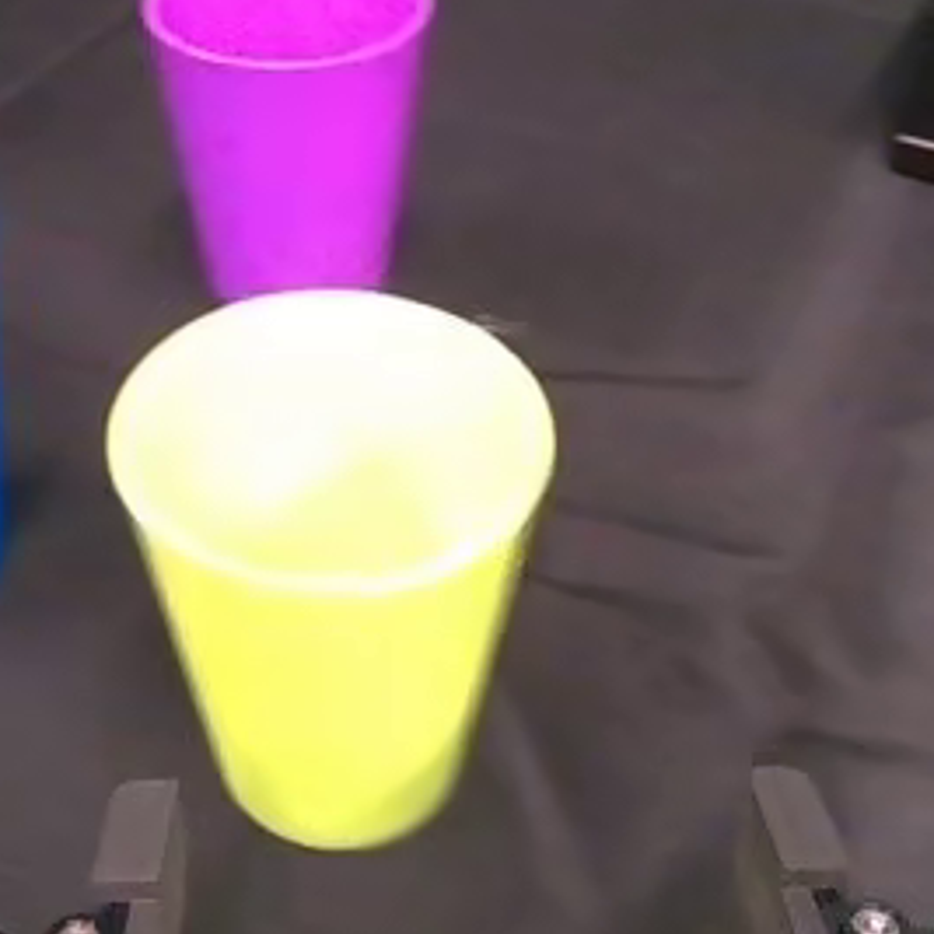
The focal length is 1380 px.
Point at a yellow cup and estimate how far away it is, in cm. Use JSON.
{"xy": [334, 456], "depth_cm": 23.7}
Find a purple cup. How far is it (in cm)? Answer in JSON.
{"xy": [295, 29], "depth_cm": 34.5}
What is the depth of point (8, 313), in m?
0.355
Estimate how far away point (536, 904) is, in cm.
23.3
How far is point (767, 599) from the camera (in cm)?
28.4
